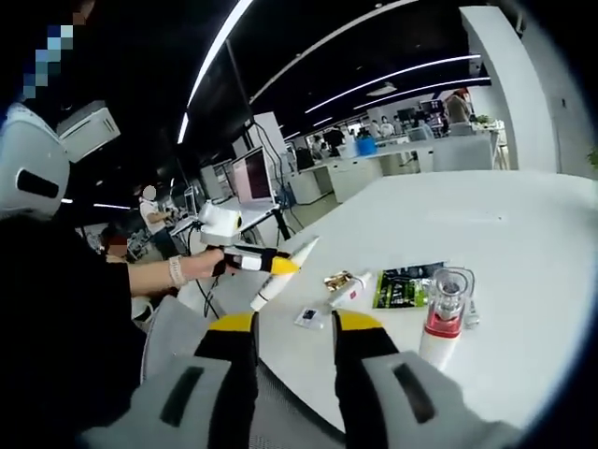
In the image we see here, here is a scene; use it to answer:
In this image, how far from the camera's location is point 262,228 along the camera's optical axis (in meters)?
2.364

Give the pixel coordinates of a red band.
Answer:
[446, 318]

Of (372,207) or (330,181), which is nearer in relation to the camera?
(372,207)

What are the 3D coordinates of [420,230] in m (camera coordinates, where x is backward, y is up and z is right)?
(-0.471, -0.017, 0.342)

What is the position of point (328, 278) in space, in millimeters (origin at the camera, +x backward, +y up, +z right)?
(-448, -127, 74)

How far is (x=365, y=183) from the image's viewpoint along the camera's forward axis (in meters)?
2.661

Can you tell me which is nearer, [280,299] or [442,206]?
[280,299]

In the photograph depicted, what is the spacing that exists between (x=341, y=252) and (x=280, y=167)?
368.6 centimetres

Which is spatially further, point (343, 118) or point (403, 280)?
point (343, 118)

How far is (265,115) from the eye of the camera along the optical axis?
13.658ft

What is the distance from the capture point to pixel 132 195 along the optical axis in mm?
3547

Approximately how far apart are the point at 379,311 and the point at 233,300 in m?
0.375

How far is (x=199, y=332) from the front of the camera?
279 mm

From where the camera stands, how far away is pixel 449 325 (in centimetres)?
10.7

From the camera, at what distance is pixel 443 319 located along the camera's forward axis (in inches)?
4.41

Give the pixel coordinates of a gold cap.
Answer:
(338,282)

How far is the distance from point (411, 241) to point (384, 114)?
5250mm

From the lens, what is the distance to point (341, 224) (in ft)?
2.325

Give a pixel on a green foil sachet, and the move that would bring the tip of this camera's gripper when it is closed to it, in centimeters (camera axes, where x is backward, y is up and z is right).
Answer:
[402,286], offset (-19.5, -6.3, 18.8)

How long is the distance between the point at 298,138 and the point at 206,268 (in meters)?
5.388
